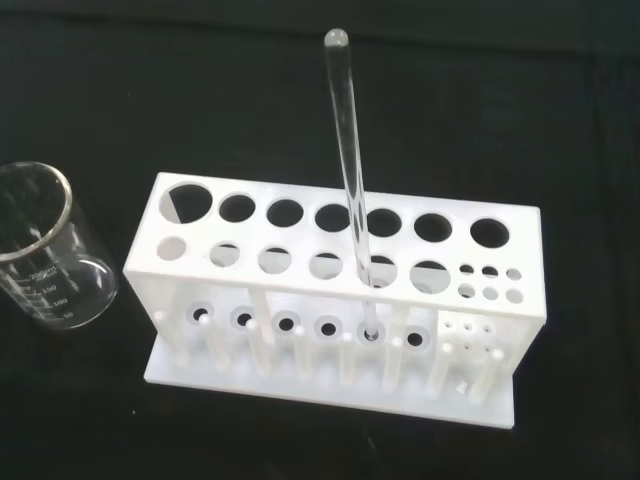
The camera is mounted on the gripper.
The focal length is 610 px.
> Give me the width of the white test tube rack at pixel 330,310, please.
13.0 cm
> What would the white test tube rack at pixel 330,310 measure tip to tip?
22.6 cm
